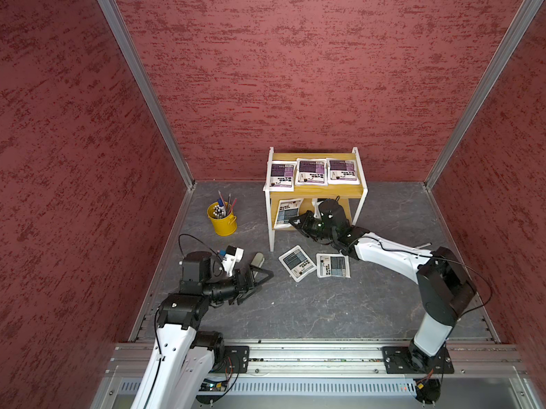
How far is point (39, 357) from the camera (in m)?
0.543
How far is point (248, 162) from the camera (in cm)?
118.0
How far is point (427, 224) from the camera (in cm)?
108.7
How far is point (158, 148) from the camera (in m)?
1.009
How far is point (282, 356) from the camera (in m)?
0.768
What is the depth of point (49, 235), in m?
0.564
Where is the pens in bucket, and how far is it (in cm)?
(219, 210), 90.2 cm
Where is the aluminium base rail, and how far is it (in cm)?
(267, 360), 76.6 cm
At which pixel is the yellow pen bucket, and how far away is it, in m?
(227, 225), 0.997 m
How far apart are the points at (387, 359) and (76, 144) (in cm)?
103.7
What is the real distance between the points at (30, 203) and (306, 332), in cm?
77.0
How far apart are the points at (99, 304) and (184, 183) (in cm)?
65.5
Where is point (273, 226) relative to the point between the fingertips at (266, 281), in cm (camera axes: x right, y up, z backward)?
0.4, 14.1, -15.7
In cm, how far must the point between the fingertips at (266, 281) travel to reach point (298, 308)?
22.5
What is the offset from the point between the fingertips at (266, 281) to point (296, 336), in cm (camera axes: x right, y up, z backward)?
8.5, -20.5, -9.4
